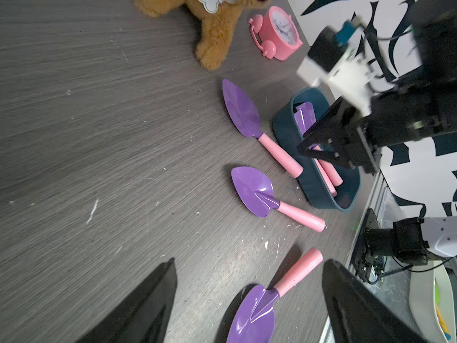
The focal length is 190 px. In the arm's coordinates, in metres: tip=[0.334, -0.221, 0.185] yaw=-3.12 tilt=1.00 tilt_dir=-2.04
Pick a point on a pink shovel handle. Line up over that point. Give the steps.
Pink shovel handle: pixel (312, 259)
Spot straight below the gripper: (160, 257)
Error right in the picture ~ 0.241 m
Error up in the picture ~ -0.010 m
Picture right, in the arm's axes = (cos(yaw), sin(yaw)) = (cos(-3.12), sin(-3.12)) = (-1.000, -0.022)
Picture up, in the arm's axes = (-sin(yaw), cos(yaw)) = (0.022, -1.000)
Move = error right * picture right + error up * picture up = 0.241 * (-1.000, -0.022) + (-0.010) * (0.022, -1.000) = (-0.241, 0.005) m
Target = tip + move = (0.334, -0.221) + (-0.241, 0.005) = (0.093, -0.216) m
Length of the move = sqrt((-0.241)**2 + 0.005**2) = 0.241 m
Lined up already (within 0.02 m)? 0.241 >= 0.02, so no
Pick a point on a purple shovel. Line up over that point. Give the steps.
Purple shovel: pixel (244, 115)
Spot straight below the gripper: (160, 257)
Error right in the picture ~ 0.109 m
Error up in the picture ~ 0.217 m
Picture right, in the arm's axes = (cos(yaw), sin(yaw)) = (cos(-3.12), sin(-3.12)) = (-1.000, -0.022)
Picture up, in the arm's axes = (-sin(yaw), cos(yaw)) = (0.022, -1.000)
Move = error right * picture right + error up * picture up = 0.109 * (-1.000, -0.022) + 0.217 * (0.022, -1.000) = (-0.104, -0.219) m
Target = tip + move = (0.334, -0.221) + (-0.104, -0.219) = (0.230, -0.440) m
Length of the move = sqrt((-0.104)**2 + (-0.219)**2) = 0.242 m
Lined up already (within 0.02 m)? 0.242 >= 0.02, so no
